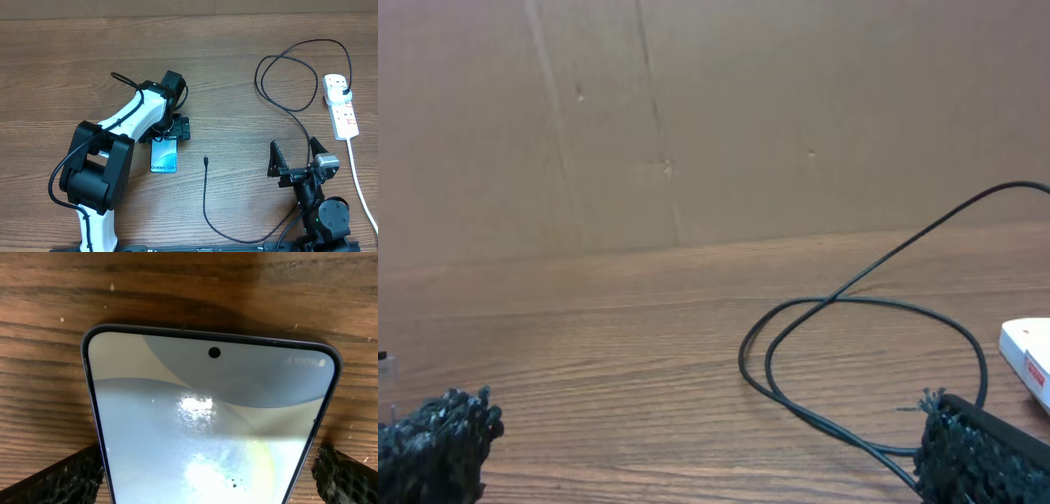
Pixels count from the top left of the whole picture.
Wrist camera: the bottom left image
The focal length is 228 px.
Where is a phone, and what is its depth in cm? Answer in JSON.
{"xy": [213, 426], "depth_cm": 8.3}
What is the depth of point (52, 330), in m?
0.070
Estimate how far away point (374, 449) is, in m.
0.094
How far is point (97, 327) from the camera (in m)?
0.068
